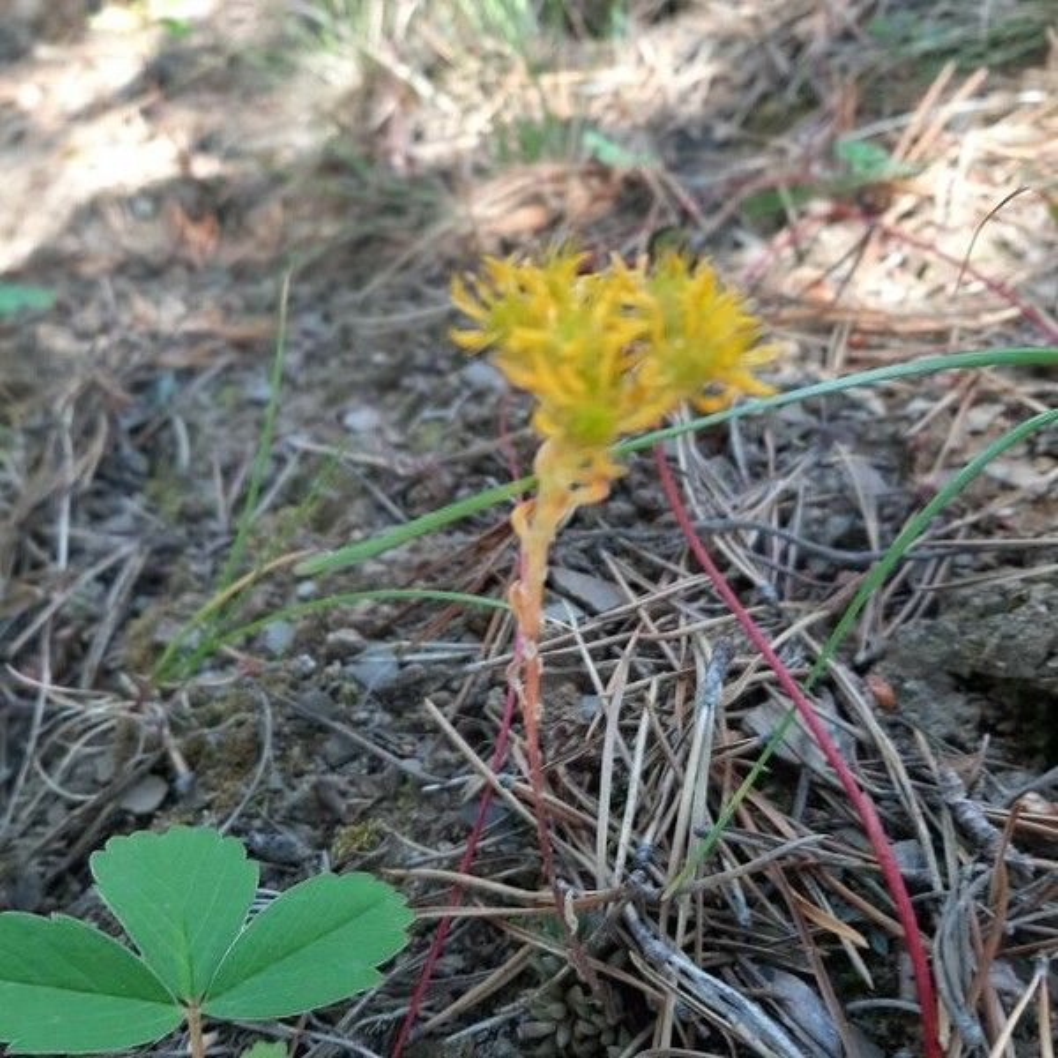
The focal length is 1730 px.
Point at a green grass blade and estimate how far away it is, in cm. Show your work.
Location: (263, 448)
Edge pixels: (221, 589), (288, 272)
Apparent span = sqrt((288 - 221)**2 + (589 - 272)**2) = 324 px
True span ~ 6.5 cm
Depth = focal length * true span / apparent span = 1730 * 6.5 / 324 = 34.7 cm
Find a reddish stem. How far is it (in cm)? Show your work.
Location: (464, 870)
Edge pixels: (397, 1057), (521, 640)
Apparent span = sqrt((521 - 397)**2 + (1057 - 640)**2) = 435 px
True span ~ 7.3 cm
Depth = focal length * true span / apparent span = 1730 * 7.3 / 435 = 29.0 cm
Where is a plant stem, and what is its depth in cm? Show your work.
Location: (529, 618)
Edge pixels: (543, 480), (593, 991)
Apparent span = sqrt((593 - 543)**2 + (991 - 480)**2) = 513 px
True span ~ 7.7 cm
Depth = focal length * true span / apparent span = 1730 * 7.7 / 513 = 26.0 cm
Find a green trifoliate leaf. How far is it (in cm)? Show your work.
Location: (311, 949)
Edge pixels: (203, 1009), (401, 898)
Apparent span = sqrt((401 - 203)**2 + (1009 - 898)**2) = 227 px
True span ~ 3.5 cm
Depth = focal length * true span / apparent span = 1730 * 3.5 / 227 = 26.7 cm
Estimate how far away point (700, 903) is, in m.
0.290
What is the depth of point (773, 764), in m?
0.312
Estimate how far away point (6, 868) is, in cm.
33.6
